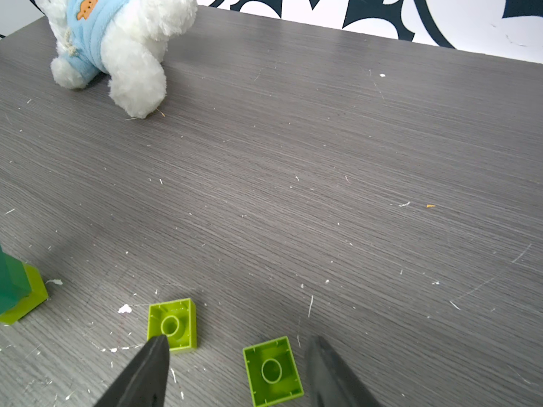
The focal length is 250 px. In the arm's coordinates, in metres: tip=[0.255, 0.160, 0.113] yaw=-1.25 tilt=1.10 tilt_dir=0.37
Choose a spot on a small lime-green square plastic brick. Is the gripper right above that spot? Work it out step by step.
Small lime-green square plastic brick: pixel (272, 374)
Going straight down, the gripper lands at: (255, 370)
Error right in the picture ≈ 0.011 m
Error up in the picture ≈ -0.002 m
Picture right, in the arm's axes = (cos(yaw), sin(yaw)) = (cos(-1.25), sin(-1.25)) = (0.315, -0.949)
Picture up, in the arm's axes = (-sin(yaw), cos(yaw)) = (0.949, 0.315)
Move = error right * picture right + error up * picture up = 0.011 * (0.315, -0.949) + (-0.002) * (0.949, 0.315) = (0.002, -0.011) m
New position = tip + move = (0.255, 0.160) + (0.002, -0.011) = (0.257, 0.149) m
Length of the move = sqrt(0.002^2 + (-0.011)^2) = 0.011 m
Lined up (within 0.02 m)? 0.011 < 0.02, so yes
